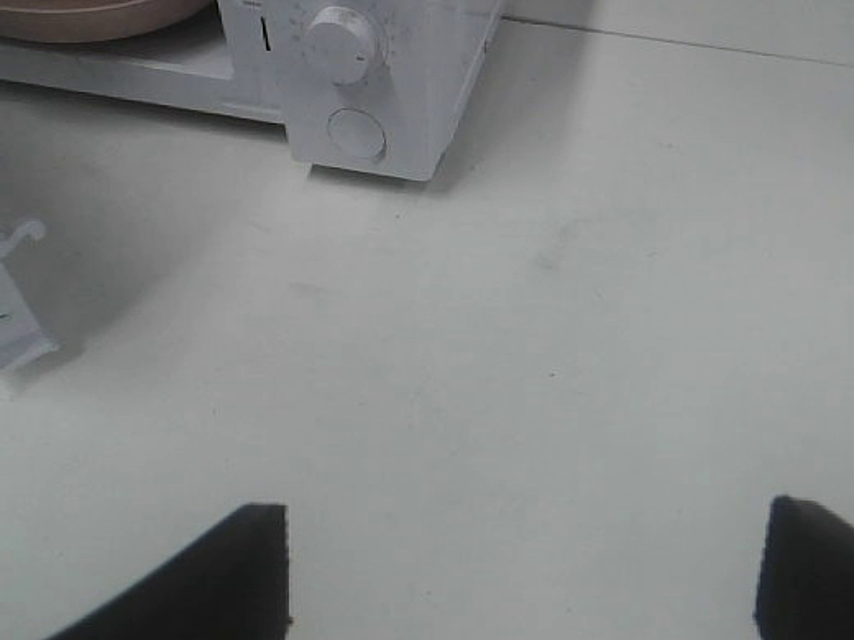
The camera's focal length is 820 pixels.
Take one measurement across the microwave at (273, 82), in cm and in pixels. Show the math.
Real span ≈ 30.2 cm
Opposite edges: (22, 82), (473, 82)
Span in pixels = 473 − 22 = 451 px
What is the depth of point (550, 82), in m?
0.635
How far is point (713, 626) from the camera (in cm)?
36.9
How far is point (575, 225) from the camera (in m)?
0.532
